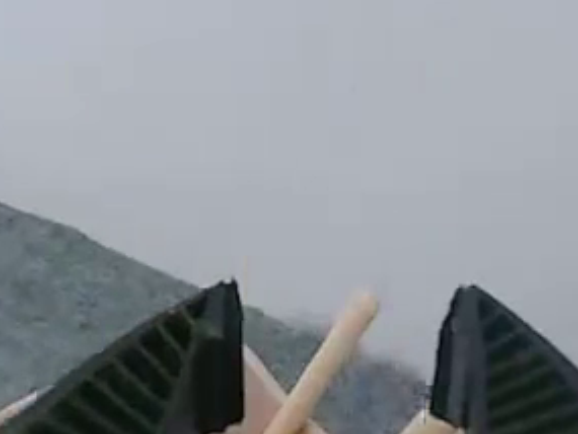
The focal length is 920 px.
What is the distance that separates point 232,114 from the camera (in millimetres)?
381

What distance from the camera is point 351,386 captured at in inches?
16.06

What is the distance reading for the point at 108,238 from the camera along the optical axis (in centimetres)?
45.1

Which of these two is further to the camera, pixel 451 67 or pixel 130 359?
pixel 451 67

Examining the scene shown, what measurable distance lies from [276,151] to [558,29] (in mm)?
129

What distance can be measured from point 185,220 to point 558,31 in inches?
7.63

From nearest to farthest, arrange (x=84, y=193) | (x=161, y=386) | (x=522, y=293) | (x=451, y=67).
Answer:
(x=161, y=386)
(x=451, y=67)
(x=522, y=293)
(x=84, y=193)

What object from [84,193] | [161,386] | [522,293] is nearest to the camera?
[161,386]

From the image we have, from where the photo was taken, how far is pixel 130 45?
0.382m

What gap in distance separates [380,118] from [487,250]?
0.221 ft

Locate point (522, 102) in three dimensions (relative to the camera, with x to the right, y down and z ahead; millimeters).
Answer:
(82, -40, 323)

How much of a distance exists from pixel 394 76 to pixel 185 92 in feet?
0.311

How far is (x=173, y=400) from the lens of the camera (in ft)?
0.340

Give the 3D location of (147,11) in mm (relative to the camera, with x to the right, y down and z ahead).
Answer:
(-58, -83, 368)

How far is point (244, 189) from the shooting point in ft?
1.316

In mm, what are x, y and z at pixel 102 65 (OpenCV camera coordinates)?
(-81, -65, 394)

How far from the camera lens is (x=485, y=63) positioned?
321 mm

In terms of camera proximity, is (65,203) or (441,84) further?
(65,203)

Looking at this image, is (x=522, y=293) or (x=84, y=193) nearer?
(x=522, y=293)

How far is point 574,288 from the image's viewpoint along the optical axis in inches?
14.07

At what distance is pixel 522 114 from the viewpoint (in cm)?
32.6

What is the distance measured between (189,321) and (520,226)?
0.841 ft

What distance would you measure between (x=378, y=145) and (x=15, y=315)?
179mm
